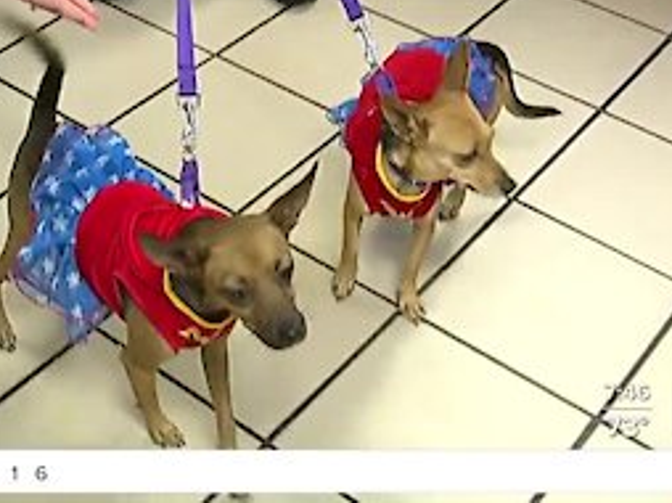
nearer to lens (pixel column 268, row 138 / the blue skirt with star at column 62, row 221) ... blue skirt with star at column 62, row 221
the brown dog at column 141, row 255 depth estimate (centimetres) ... 232
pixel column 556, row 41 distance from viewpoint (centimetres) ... 324
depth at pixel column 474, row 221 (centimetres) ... 287
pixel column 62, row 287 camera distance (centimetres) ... 249
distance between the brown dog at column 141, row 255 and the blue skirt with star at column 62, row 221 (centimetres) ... 19
